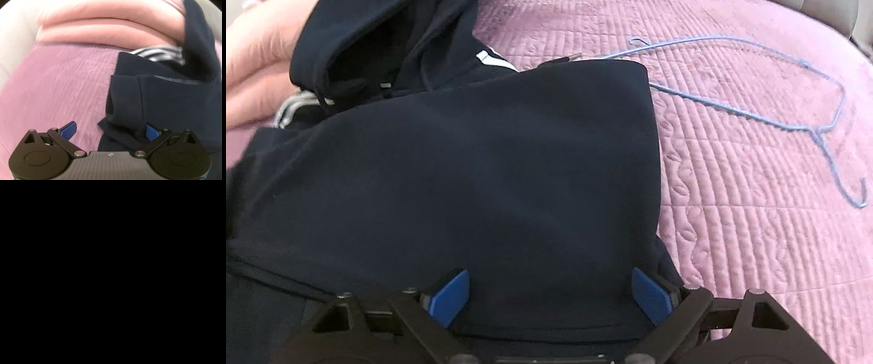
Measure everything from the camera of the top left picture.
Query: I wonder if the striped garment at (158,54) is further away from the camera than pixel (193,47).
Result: Yes
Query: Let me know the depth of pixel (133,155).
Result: 0.057 metres
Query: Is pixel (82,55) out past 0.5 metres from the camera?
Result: No
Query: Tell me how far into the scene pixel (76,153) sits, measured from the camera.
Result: 0.058 metres
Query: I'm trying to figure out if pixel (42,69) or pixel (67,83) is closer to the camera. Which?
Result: Pixel (67,83)
